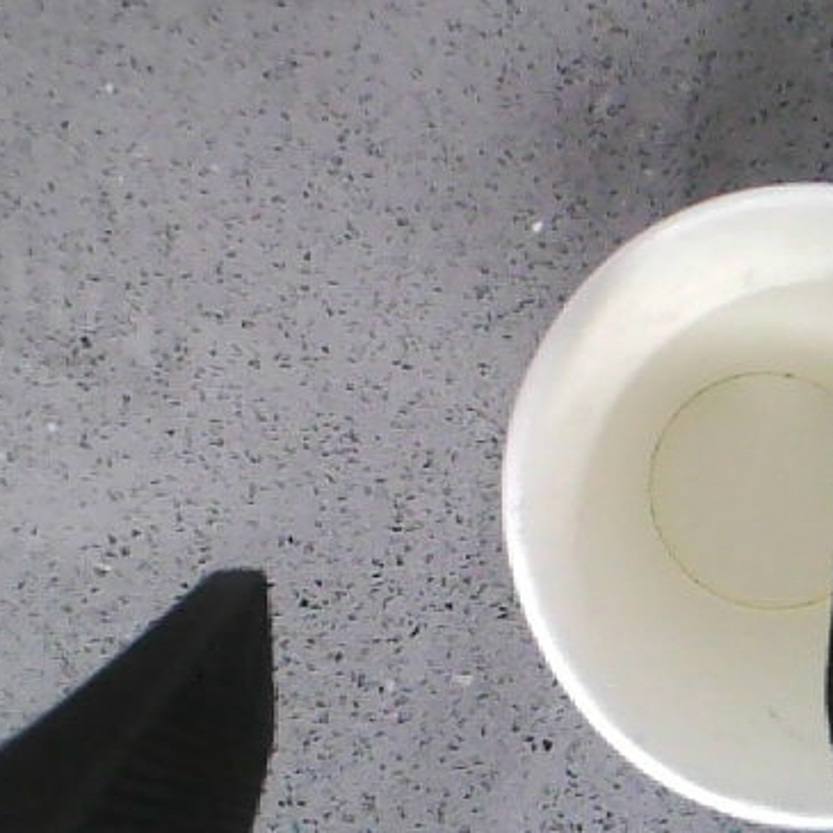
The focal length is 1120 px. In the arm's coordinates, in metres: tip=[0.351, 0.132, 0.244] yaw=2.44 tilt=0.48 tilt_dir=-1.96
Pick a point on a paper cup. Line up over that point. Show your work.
Paper cup: pixel (674, 514)
Spot straight below the gripper: (602, 560)
Error right in the picture ≈ 0.009 m
Error up in the picture ≈ 0.001 m
Picture right, in the arm's axes = (cos(yaw), sin(yaw)) = (cos(2.44), sin(2.44)) = (-0.764, 0.645)
Picture up, in the arm's axes = (-sin(yaw), cos(yaw)) = (-0.645, -0.764)
Move = error right × picture right + error up × picture up = 0.009 × (-0.764, 0.645) + 0.001 × (-0.645, -0.764) = (-0.008, 0.005) m
Goal = tip + move = (0.351, 0.132) + (-0.008, 0.005) = (0.343, 0.137) m
Distance to move = √((-0.008)² + 0.005²) = 0.009 m
Lined up before moving (within 0.02 m)? 0.009 < 0.02, so yes
